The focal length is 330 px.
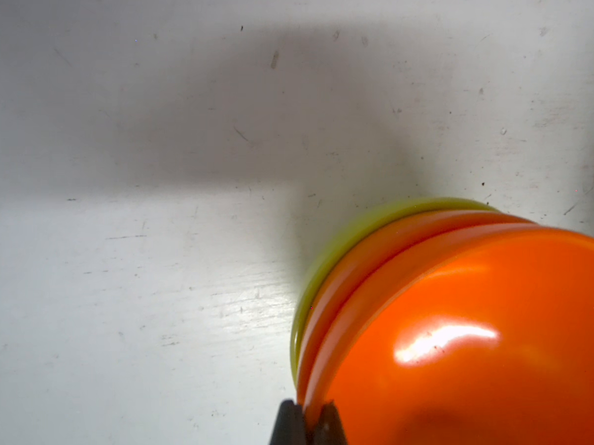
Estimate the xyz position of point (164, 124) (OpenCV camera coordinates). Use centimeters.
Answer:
(-6.0, -4.2, 15.5)

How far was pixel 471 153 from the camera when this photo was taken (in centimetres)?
17.5

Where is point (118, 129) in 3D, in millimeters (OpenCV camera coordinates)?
(-80, -39, 153)

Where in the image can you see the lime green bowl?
(347, 242)

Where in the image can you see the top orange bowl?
[495, 375]

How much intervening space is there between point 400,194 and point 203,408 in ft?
0.53

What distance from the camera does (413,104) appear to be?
16.5 cm

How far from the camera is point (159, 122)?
154 mm

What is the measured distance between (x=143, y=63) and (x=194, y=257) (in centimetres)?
8.5

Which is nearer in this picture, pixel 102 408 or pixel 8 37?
pixel 8 37

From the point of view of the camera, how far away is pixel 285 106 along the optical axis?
158 mm

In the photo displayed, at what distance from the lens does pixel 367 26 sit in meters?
0.15

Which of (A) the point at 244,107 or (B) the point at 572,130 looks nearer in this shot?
(A) the point at 244,107

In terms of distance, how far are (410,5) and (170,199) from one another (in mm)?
142

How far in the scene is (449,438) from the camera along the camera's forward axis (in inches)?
5.01

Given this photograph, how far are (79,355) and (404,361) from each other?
16.4 cm

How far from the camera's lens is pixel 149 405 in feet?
0.62

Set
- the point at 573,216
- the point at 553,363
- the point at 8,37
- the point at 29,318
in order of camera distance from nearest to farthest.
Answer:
the point at 553,363
the point at 8,37
the point at 29,318
the point at 573,216

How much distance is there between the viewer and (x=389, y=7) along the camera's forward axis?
15.3 centimetres
